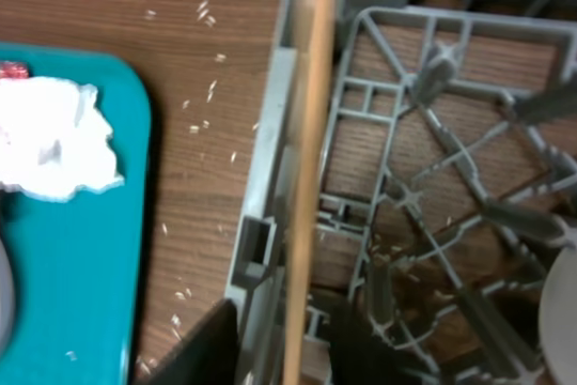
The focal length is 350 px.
what's the forward distance to the teal tray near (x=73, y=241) from the fingertips along the gripper's axis
Tell me briefly.
=> 16.8 cm in the pointing direction.
My fingers vs the teal tray: how far apart, left to right? Answer in a sentence.
=> I'd say 17.3 cm left.
